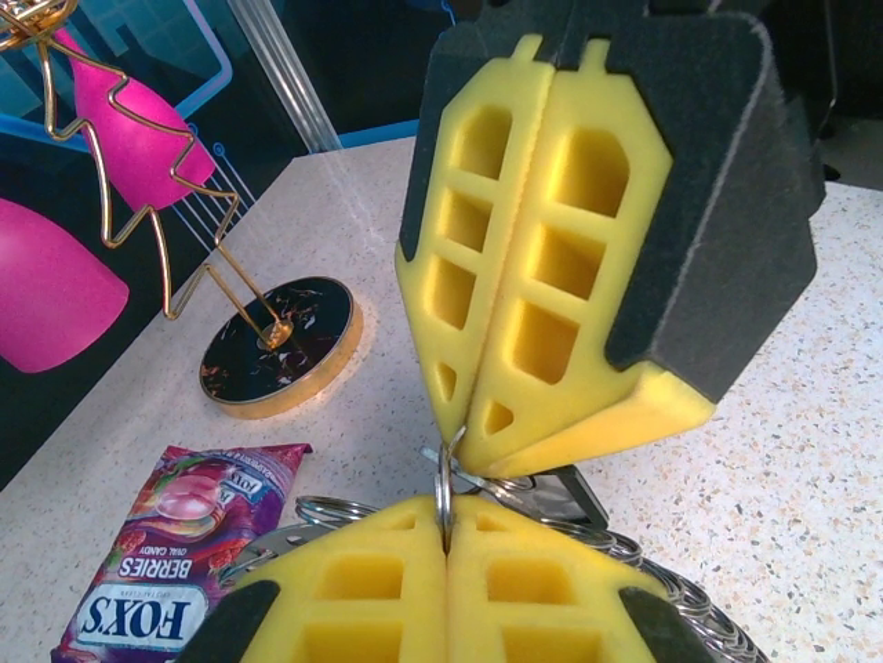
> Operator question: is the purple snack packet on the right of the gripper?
no
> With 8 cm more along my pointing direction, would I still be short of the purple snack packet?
yes
